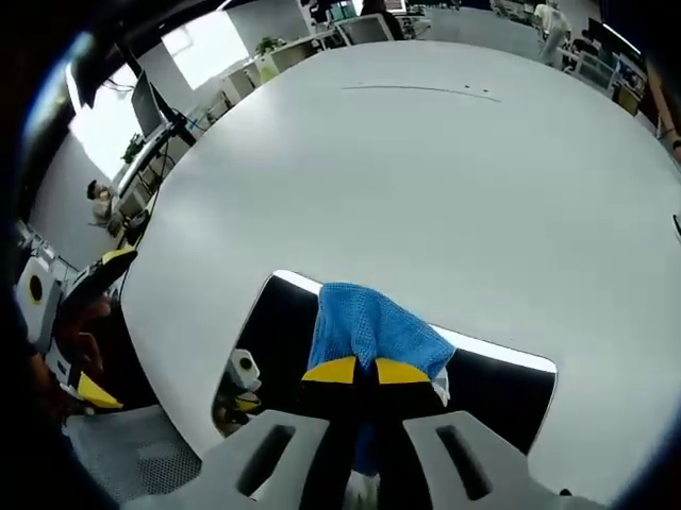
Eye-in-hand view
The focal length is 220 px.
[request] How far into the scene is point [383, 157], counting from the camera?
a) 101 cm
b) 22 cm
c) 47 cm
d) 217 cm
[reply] b
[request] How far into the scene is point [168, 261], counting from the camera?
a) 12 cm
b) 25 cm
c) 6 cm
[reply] b
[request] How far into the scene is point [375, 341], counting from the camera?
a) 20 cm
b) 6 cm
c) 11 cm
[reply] c
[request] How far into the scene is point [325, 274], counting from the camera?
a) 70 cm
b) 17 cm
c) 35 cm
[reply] b
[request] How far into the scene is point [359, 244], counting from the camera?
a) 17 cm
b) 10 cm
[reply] a
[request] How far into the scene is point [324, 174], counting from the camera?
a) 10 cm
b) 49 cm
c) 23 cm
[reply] c
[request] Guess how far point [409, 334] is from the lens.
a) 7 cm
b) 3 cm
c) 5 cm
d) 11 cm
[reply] d
